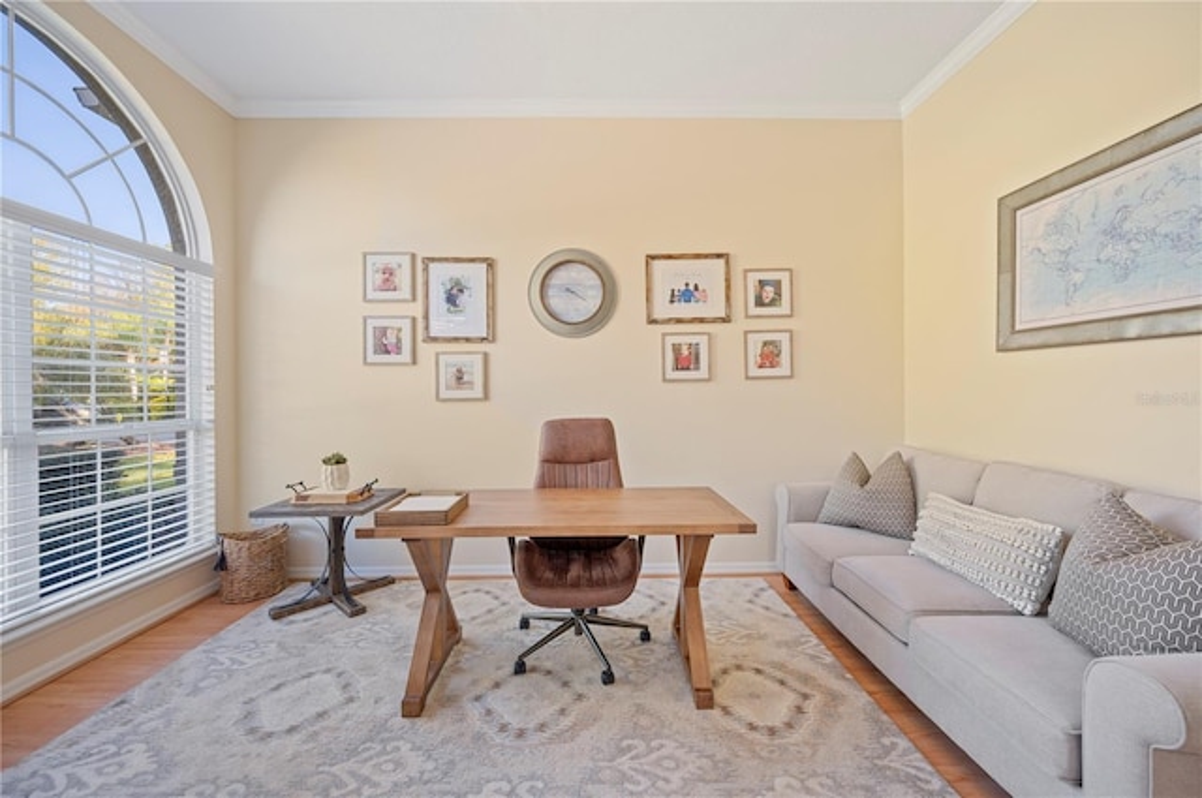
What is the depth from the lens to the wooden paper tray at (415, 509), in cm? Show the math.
Opposite edges: (376, 511), (465, 509)
Actual size parallel to the image plane ≈ 32.5 cm
Size in pixels = √((465 − 376)² + (511 − 509)²) = 89 px
Focal length ≈ 510 px
Distance = focal length × actual size ÷ size in pixels = 510 × 32.5 ÷ 89 = 186.2 cm
